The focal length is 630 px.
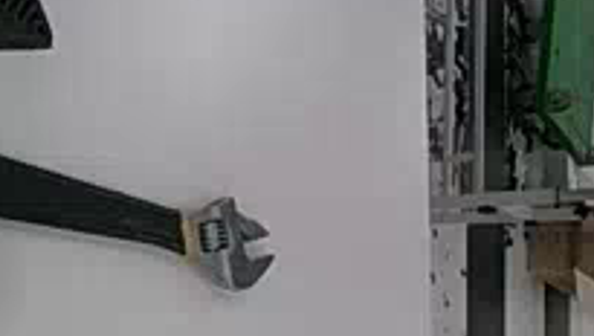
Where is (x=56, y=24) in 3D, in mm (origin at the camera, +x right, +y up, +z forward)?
(-109, 64, 286)

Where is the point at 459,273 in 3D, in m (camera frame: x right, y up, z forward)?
(0.556, -0.365, 2.156)

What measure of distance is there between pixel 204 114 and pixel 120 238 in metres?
0.090

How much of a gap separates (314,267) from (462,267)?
1.879 meters

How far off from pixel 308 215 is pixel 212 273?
0.090 metres

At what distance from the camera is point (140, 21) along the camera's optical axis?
1.052 feet

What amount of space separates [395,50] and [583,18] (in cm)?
255.4

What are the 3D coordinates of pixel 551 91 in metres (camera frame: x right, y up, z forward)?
(0.940, 0.280, 2.374)

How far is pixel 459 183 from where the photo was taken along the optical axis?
212.6 cm

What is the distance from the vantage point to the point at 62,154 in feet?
0.917

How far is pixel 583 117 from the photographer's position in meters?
2.567

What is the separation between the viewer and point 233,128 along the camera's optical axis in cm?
36.1

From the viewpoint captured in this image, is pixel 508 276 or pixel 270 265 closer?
pixel 270 265

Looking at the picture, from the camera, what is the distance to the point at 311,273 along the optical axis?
1.308 ft

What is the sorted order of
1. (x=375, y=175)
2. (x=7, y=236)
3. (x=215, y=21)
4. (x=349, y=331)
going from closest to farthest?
1. (x=7, y=236)
2. (x=215, y=21)
3. (x=349, y=331)
4. (x=375, y=175)

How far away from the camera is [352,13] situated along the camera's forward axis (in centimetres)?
45.9

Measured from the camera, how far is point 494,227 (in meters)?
2.404

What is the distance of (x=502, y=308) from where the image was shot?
7.817 feet

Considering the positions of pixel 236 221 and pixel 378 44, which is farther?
pixel 378 44

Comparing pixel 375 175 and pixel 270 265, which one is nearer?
pixel 270 265

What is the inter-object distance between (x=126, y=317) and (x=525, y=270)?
2.536m

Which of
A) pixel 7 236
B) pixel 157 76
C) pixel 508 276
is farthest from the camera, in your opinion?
pixel 508 276

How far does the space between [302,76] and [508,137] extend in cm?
232.1
